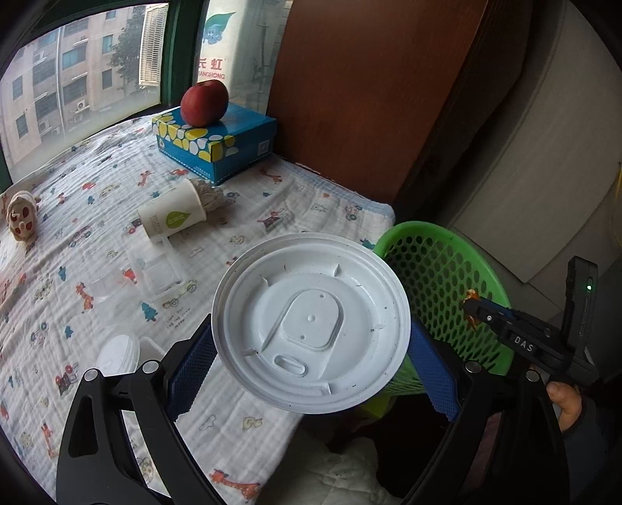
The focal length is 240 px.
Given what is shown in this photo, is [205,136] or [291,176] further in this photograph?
[291,176]

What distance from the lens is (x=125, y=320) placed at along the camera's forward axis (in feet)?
0.68

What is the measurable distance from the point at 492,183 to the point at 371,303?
0.60m

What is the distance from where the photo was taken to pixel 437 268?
397mm

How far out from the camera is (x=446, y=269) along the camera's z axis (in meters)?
0.39

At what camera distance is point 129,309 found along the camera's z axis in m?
0.22

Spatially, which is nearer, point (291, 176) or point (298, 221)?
point (298, 221)

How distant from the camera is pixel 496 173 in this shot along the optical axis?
1.500 feet

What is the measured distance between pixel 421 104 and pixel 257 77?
2.793 feet

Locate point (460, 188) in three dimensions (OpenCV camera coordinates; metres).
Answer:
(0.458, -0.195, 0.629)

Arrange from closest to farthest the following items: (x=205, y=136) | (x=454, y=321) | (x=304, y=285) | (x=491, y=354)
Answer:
(x=304, y=285) < (x=491, y=354) < (x=205, y=136) < (x=454, y=321)

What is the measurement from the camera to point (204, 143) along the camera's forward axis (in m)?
0.31

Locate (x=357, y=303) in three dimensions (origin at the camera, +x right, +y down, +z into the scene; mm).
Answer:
(22, 26, 116)

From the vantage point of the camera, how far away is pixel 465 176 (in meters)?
0.61

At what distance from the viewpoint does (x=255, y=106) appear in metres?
0.93

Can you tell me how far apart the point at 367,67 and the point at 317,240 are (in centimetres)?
33.5

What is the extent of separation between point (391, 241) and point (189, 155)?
1.199ft

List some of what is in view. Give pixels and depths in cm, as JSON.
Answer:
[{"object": "blue cardboard box", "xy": [229, 144], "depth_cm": 33.6}, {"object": "white paper cup", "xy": [172, 213], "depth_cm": 26.2}, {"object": "printed cloth", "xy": [271, 202], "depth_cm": 37.4}, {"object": "red apple", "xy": [203, 103], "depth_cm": 30.6}, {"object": "round white plastic cup lid", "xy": [311, 323], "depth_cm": 10.9}]
